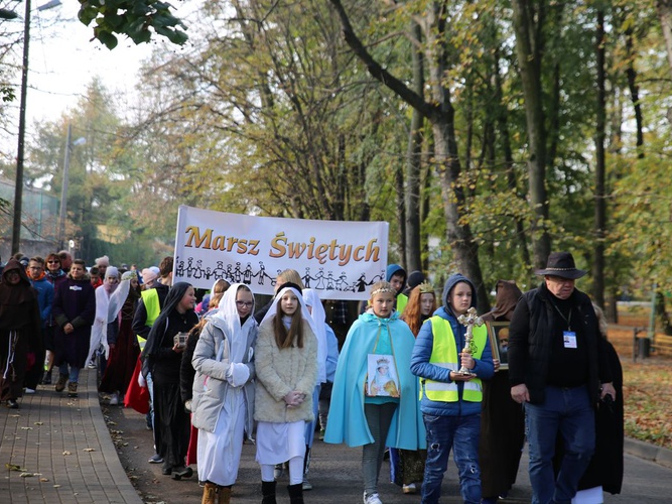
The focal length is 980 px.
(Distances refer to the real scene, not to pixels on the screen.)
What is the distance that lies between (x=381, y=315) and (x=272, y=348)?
3.55 feet

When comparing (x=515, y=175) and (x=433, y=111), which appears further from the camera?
(x=515, y=175)

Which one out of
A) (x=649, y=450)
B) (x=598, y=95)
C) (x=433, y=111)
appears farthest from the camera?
(x=598, y=95)

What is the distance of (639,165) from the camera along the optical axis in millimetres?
29642

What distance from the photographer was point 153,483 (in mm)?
8715

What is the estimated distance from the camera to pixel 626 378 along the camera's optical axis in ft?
75.1

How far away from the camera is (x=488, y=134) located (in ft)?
95.5

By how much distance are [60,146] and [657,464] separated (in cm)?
5549

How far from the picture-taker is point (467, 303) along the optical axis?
7.50 metres

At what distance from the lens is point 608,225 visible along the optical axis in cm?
3423

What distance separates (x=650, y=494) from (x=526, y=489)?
47.9 inches

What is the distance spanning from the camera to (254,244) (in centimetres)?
1270

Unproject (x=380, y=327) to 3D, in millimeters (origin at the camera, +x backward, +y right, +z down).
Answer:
(-8160, 371, 628)

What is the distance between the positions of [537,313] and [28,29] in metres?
16.1

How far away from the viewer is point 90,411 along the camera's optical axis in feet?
40.8

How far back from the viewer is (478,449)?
785 centimetres

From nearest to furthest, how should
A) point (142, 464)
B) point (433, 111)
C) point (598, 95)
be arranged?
point (142, 464), point (433, 111), point (598, 95)

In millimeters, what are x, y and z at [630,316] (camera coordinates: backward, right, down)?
(-63495, 19221, 4180)

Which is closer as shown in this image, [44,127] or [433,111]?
[433,111]

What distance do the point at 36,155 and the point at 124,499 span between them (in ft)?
183

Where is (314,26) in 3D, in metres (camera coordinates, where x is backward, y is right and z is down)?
(-24.65, -0.53, -5.69)

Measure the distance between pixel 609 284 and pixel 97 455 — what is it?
31.7 m

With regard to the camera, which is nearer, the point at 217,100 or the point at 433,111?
the point at 433,111
